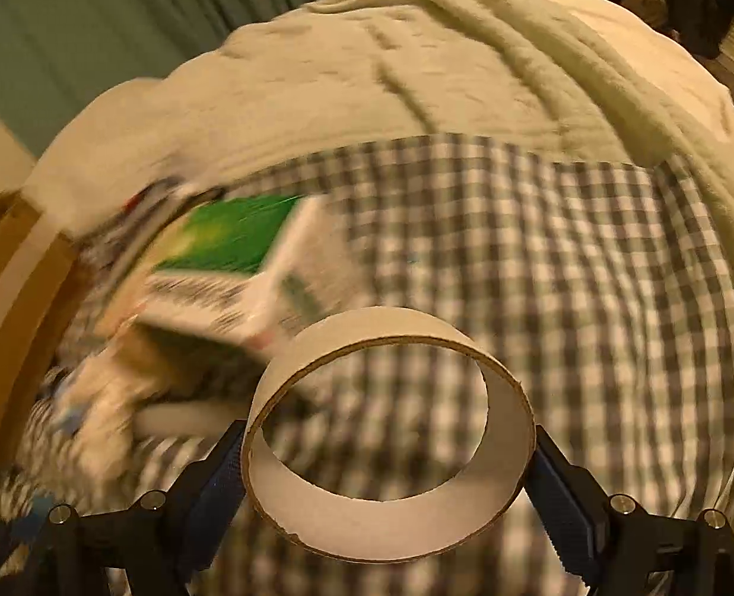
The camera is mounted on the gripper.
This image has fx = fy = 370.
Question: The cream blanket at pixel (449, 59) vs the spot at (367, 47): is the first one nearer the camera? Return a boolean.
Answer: true

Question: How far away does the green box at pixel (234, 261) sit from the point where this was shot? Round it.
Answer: The camera is 15 cm from the green box at pixel (234, 261).

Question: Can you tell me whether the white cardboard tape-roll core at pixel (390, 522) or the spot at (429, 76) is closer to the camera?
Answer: The white cardboard tape-roll core at pixel (390, 522) is nearer.

